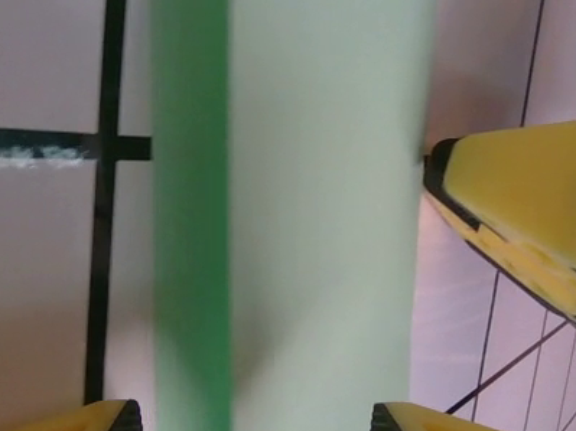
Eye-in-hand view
Could you estimate how far the surface at (439,77) is from the camera, in mm? No need to be exact. Reply in plain English.
The camera is 173 mm from the surface at (439,77).

The surface at (55,78) is how far from the camera, in mm? No need to be exact. Reply in plain English.
Maybe 78 mm.

So how far away from us is the surface at (88,349) in this picture, in mm? No need to be exact. Reply in plain English.
That's 90 mm.

camera to the surface at (191,9) longer than camera to the surface at (465,225)? Write 1 for yes and 0 for no.
0

Does the surface at (10,323) sit beyond the 50 mm mark from the camera? Write 1 for yes and 0 for no.
1

